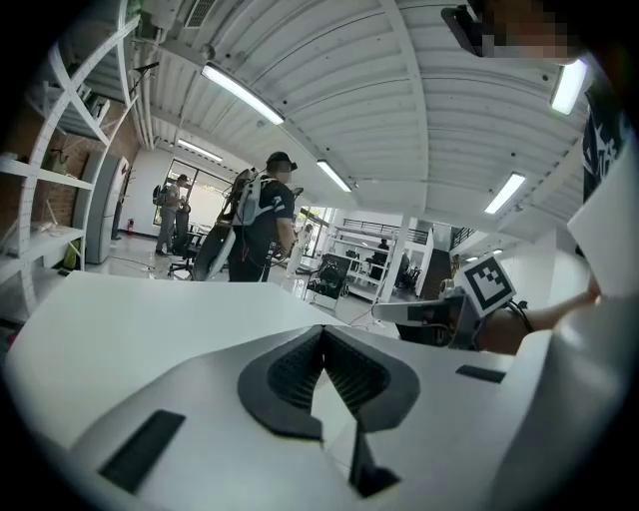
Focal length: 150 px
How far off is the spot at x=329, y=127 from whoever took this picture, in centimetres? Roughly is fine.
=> Looks like 196 cm.
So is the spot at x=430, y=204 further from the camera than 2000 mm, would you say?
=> Yes
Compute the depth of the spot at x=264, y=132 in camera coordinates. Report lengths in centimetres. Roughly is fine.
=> It's 233 cm away.
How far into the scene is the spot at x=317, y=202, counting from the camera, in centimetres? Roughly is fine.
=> About 491 cm from the camera.
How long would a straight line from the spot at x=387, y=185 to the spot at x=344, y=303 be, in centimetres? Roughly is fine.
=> Roughly 289 cm in a straight line.
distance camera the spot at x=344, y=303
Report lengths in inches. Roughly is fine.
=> Close to 124 in.
